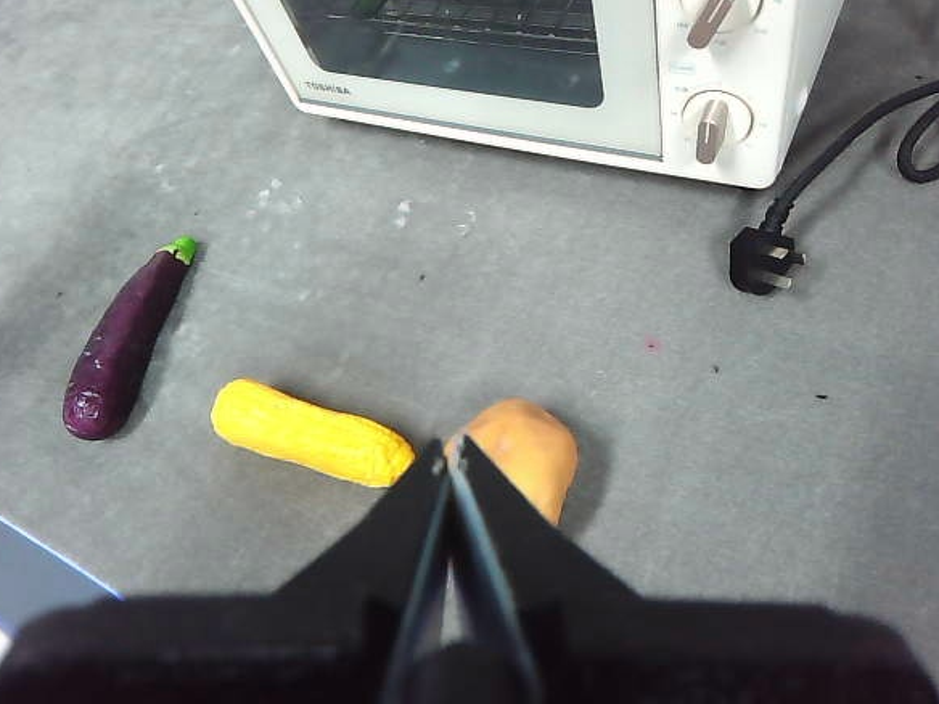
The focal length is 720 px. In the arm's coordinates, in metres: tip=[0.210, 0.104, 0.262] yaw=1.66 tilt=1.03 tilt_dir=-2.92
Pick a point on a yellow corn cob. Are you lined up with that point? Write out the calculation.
Yellow corn cob: at (258, 418)
Spot straight below the gripper: (563, 700)
Offset right in the image ~ -0.158 m
Offset up in the image ~ 0.143 m
Image right, in the arm's axes = (cos(yaw), sin(yaw)) = (cos(1.66), sin(1.66)) = (-0.089, 0.996)
Image up, in the arm's axes = (-sin(yaw), cos(yaw)) = (-0.996, -0.089)
Move = offset right * image right + offset up * image up = -0.158 * (-0.089, 0.996) + 0.143 * (-0.996, -0.089) = (-0.128, -0.170) m
Target = tip + move = (0.210, 0.104) + (-0.128, -0.170) = (0.082, -0.066) m
Length of the move = sqrt((-0.128)**2 + (-0.170)**2) = 0.213 m
Lined up (within 0.02 m)? 0.213 >= 0.02, so no
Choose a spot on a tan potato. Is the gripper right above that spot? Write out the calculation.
Tan potato: at (529, 446)
Spot straight below the gripper: (563, 700)
Offset right in the image ~ -0.002 m
Offset up in the image ~ 0.099 m
Image right, in the arm's axes = (cos(yaw), sin(yaw)) = (cos(1.66), sin(1.66)) = (-0.089, 0.996)
Image up, in the arm's axes = (-sin(yaw), cos(yaw)) = (-0.996, -0.089)
Move = offset right * image right + offset up * image up = -0.002 * (-0.089, 0.996) + 0.099 * (-0.996, -0.089) = (-0.098, -0.011) m
Target = tip + move = (0.210, 0.104) + (-0.098, -0.011) = (0.112, 0.093) m
Length of the move = sqrt((-0.098)**2 + (-0.011)**2) = 0.099 m
Lined up (within 0.02 m)? 0.099 >= 0.02, so no
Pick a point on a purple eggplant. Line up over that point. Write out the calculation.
Purple eggplant: at (108, 373)
Spot straight below the gripper: (563, 700)
Offset right in the image ~ -0.272 m
Offset up in the image ~ 0.191 m
Image right, in the arm's axes = (cos(yaw), sin(yaw)) = (cos(1.66), sin(1.66)) = (-0.089, 0.996)
Image up, in the arm's axes = (-sin(yaw), cos(yaw)) = (-0.996, -0.089)
Move = offset right * image right + offset up * image up = -0.272 * (-0.089, 0.996) + 0.191 * (-0.996, -0.089) = (-0.166, -0.288) m
Target = tip + move = (0.210, 0.104) + (-0.166, -0.288) = (0.044, -0.184) m
Length of the move = sqrt((-0.166)**2 + (-0.288)**2) = 0.332 m
Lined up to begin with (within 0.02 m)? 0.332 >= 0.02, so no
